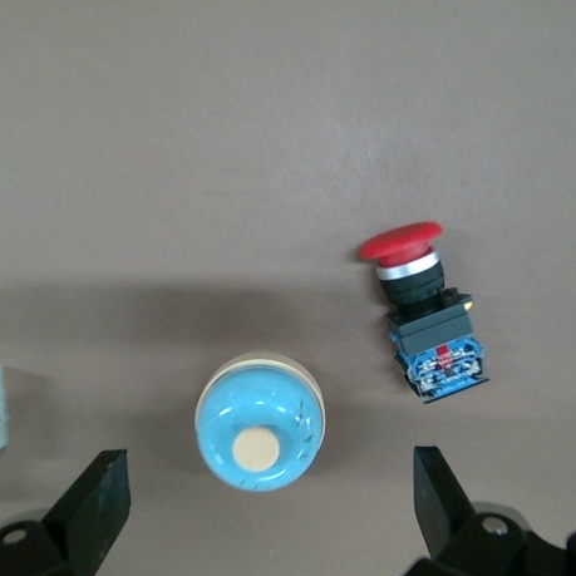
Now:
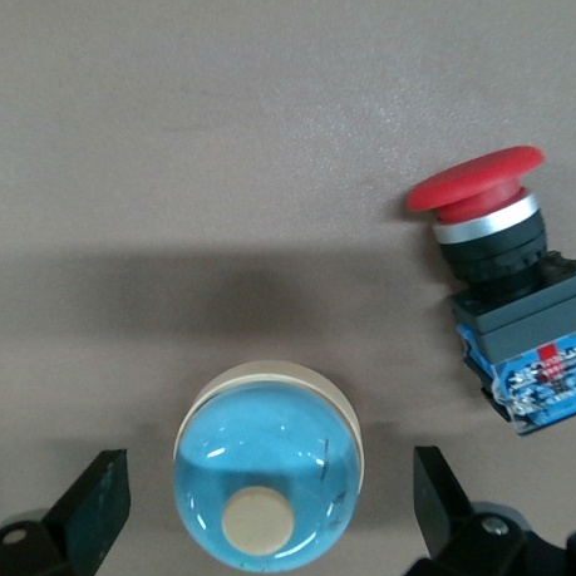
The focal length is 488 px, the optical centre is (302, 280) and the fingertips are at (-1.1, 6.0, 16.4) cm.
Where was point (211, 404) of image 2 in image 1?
[226, 377]
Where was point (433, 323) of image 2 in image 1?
[375, 331]
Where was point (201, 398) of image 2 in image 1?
[218, 374]
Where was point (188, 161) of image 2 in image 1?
[217, 214]
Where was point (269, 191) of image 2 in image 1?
[270, 238]
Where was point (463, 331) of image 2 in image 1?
[392, 336]
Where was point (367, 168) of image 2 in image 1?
[336, 227]
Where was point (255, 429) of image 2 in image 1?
[255, 393]
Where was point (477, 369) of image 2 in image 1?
[401, 362]
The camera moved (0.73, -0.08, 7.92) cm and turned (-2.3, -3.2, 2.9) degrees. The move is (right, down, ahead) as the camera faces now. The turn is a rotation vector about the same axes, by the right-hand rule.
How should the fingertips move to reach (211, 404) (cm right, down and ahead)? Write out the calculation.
Same point in image 1: (226, 377)
Lens distortion: small
Corrected for the turn = (226, 377) rotated by (2.3, 3.2, -2.9) degrees = (259, 359)
Parallax in x = 259 - 211 = 48 px
Pixels from centre = 259 - 302 = -43 px
Depth = (focal length × move right - pixels from centre × move ahead) / parallax = (488 × 0.73 - (-43) × 7.92) / 48 = (356.24 - (-340.56)) / 48 = 696.8 / 48 = 14.5 cm
Right of the camera = (x - centre x) × depth / focal length = (211 - 302) × 14.5 / 488 = -2.7 cm
Down from the camera = (y - centre y) × depth / focal length = (404 - 280) × 14.5 / 488 = 3.7 cm
Offset = (right, down, depth) - fingertips = (-2.7, 3.7, 14.5) - (-1.1, 6.0, 16.4) = (-1.6, -2.3, -1.9) cm
If I closed now, would that point be between the fingertips? no
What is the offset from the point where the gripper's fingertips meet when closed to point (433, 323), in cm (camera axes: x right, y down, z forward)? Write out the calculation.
Same point in image 1: (375, 331)
Lens distortion: small
Corrected for the turn = (375, 331) rotated by (2.3, 3.2, -2.9) degrees = (405, 307)
Parallax in x = 405 - 433 = -28 px
Pixels from centre = 405 - 302 = 103 px
Depth = (focal length × move right - pixels from centre × move ahead) / parallax = (488 × 0.73 - 103 × 7.92) / (-28) = (356.24 - 815.76) / (-28) = -459.52 / (-28) = 16.4 cm
Right of the camera = (x - centre x) × depth / focal length = (433 - 302) × 16.4 / 488 = 4.4 cm
Down from the camera = (y - centre y) × depth / focal length = (323 - 280) × 16.4 / 488 = 1.4 cm
Offset = (right, down, depth) - fingertips = (4.4, 1.4, 16.4) - (-1.1, 6.0, 16.4) = (5.5, -4.6, 0.0) cm
If I closed now, would that point be between the fingertips? no
